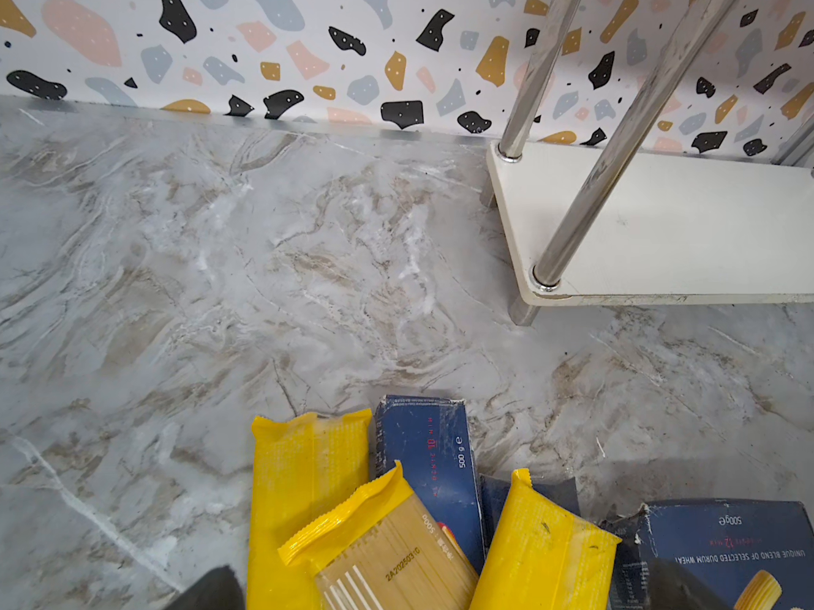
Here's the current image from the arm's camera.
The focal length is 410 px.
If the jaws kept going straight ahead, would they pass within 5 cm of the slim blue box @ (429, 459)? No.
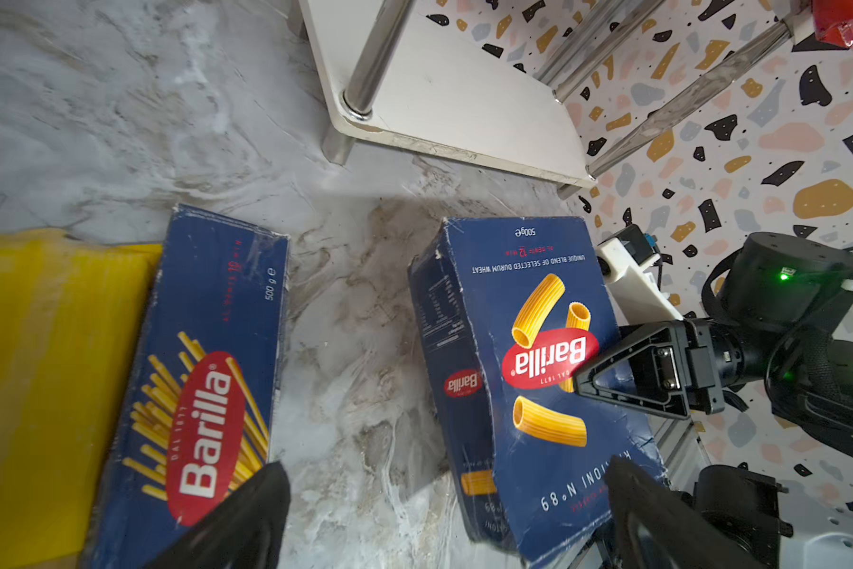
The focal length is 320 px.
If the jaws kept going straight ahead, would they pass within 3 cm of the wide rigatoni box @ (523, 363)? No.
